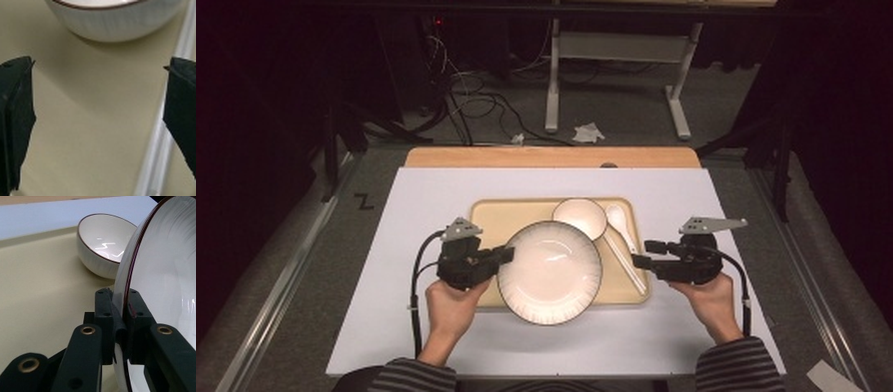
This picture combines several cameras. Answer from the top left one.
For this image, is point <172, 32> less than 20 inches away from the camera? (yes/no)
yes

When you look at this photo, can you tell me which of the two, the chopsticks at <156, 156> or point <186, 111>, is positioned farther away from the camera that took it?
I think the chopsticks at <156, 156>.

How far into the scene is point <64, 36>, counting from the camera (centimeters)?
It's roughly 31.9 centimeters from the lens.

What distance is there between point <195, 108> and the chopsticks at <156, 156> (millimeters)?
approx 159 millimeters

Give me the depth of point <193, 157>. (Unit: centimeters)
8.9 centimeters.

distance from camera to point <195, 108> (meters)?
I'd say 0.086 meters.

